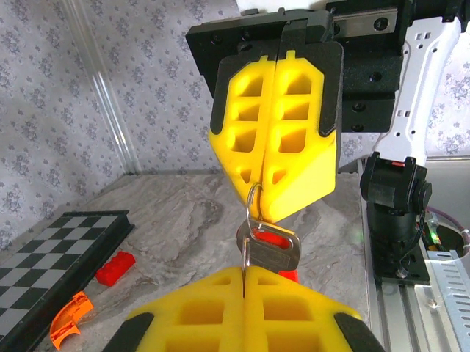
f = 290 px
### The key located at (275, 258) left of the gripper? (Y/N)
N

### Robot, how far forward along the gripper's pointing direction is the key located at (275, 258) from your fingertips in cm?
~1.6 centimeters

